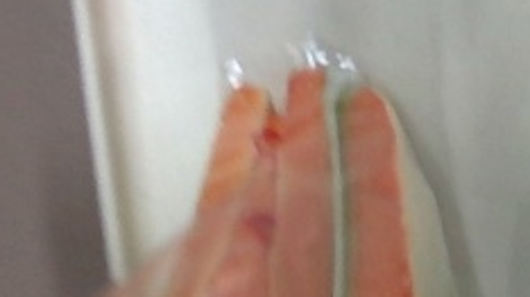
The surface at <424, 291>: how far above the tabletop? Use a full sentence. The surface at <424, 291> is 70 millimeters above the tabletop.
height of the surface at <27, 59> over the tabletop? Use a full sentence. The surface at <27, 59> is 0 millimeters above the tabletop.
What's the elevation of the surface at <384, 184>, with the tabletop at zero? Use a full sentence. The surface at <384, 184> is 48 millimeters above the tabletop.
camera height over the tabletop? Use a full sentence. The camera is 217 millimeters above the tabletop.
